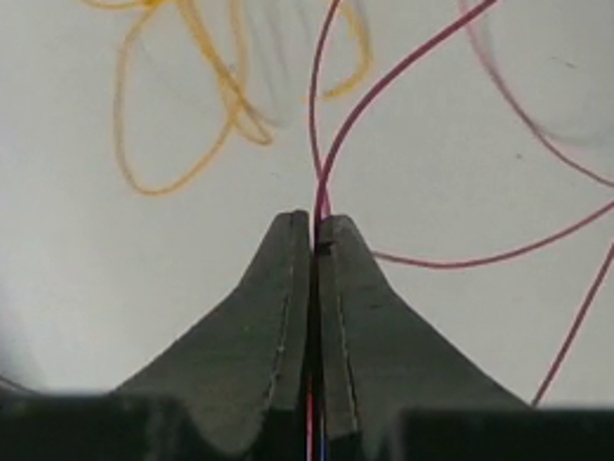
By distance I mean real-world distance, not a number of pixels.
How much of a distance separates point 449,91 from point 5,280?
40.6 cm

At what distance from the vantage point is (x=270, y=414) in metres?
0.074

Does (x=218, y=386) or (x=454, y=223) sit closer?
(x=218, y=386)

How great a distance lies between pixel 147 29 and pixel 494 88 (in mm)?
166

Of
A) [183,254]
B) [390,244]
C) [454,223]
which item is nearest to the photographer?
[454,223]

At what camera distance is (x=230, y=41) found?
1.171 ft

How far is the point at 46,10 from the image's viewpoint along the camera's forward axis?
1.412 feet

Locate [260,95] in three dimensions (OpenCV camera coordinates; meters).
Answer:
(-0.018, -0.053, 0.361)

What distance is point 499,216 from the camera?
31.3cm

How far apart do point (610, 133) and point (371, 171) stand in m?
0.098

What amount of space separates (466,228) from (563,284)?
1.51 inches

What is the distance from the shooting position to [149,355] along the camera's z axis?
53.1 centimetres

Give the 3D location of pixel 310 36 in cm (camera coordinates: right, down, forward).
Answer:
(0.1, -7.0, 32.8)

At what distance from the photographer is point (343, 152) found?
347 mm

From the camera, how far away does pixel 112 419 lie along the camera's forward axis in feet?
0.114

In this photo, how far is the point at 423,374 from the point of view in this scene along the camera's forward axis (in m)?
0.084

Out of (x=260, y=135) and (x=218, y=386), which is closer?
(x=218, y=386)

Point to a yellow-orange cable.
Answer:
(185, 22)
